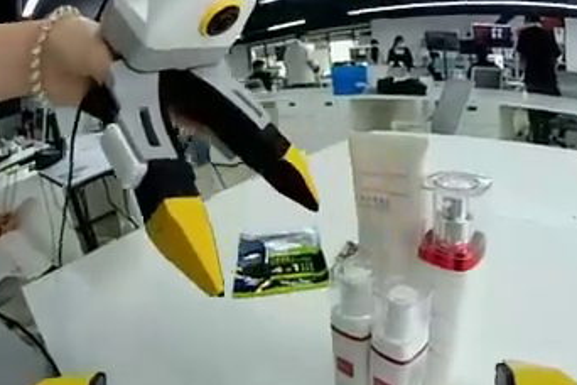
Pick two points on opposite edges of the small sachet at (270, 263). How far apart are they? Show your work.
Actual size ≈ 11.8 cm
Endpoints: (234, 266), (324, 259)
Size in pixels = √((324 − 234)² + (266 − 259)²) = 90 px
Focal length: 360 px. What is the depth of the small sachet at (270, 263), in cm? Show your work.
Depth = focal length × actual size ÷ size in pixels = 360 × 11.8 ÷ 90 = 47.2 cm
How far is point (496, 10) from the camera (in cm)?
465.0
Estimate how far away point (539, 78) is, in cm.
306.7
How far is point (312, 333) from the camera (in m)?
0.335
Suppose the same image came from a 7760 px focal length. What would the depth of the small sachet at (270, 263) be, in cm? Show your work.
Depth = focal length × actual size ÷ size in pixels = 7760 × 11.8 ÷ 90 = 1017.4 cm
